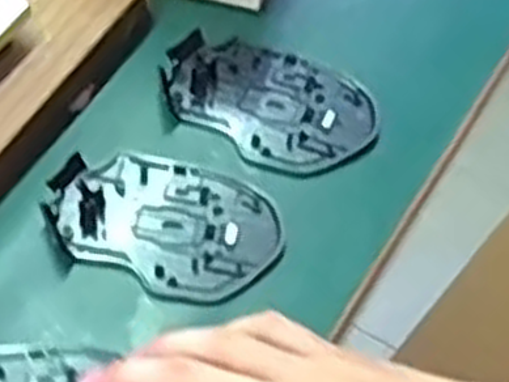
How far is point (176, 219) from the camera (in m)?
0.504
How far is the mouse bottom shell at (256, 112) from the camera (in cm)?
55.3
